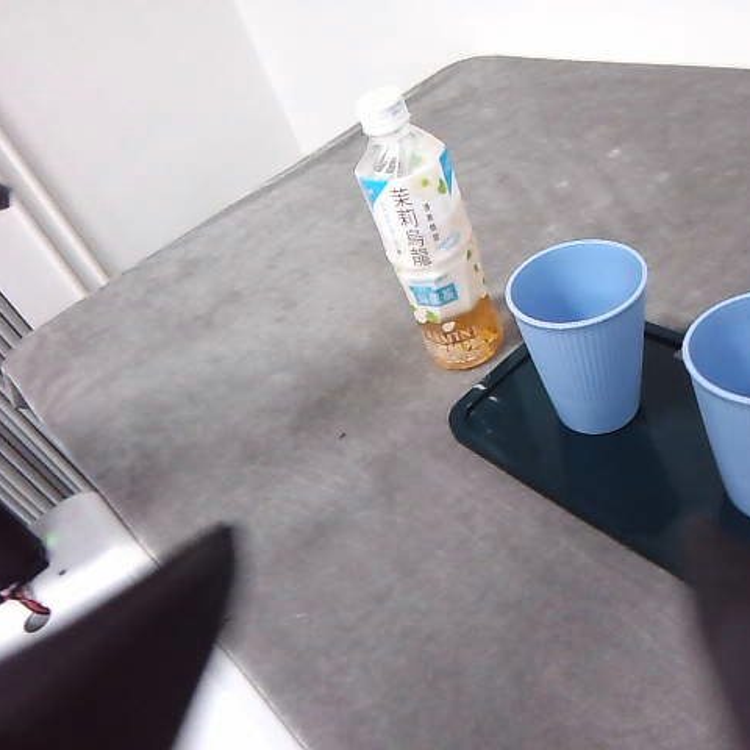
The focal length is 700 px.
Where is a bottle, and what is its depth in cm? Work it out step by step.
Location: (407, 178)
Edge pixels: (383, 243), (465, 212)
Span in the image = √((465 - 383)² + (243 - 212)²) = 88 px
Real span ≈ 5.8 cm
Depth = focal length · real span / span in the image = 700 · 5.8 / 88 = 46.1 cm
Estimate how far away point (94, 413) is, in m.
0.650
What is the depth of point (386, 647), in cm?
39.7
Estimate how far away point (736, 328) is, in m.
0.371
